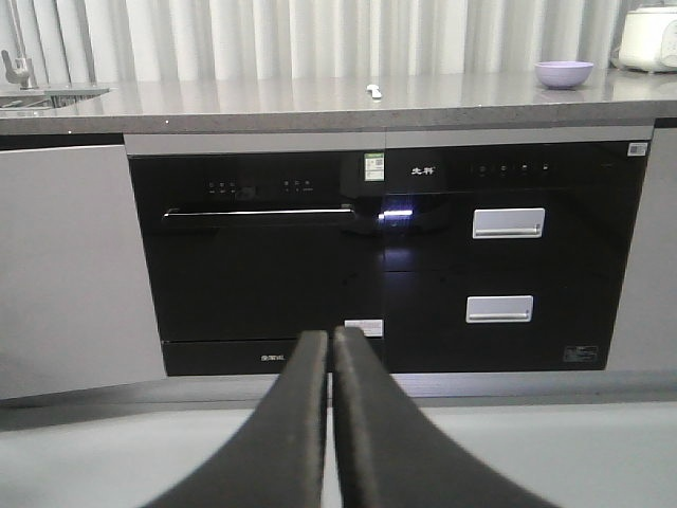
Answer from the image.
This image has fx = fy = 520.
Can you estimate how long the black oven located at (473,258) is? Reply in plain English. At full length, the black oven located at (473,258) measures close to 115.4 cm.
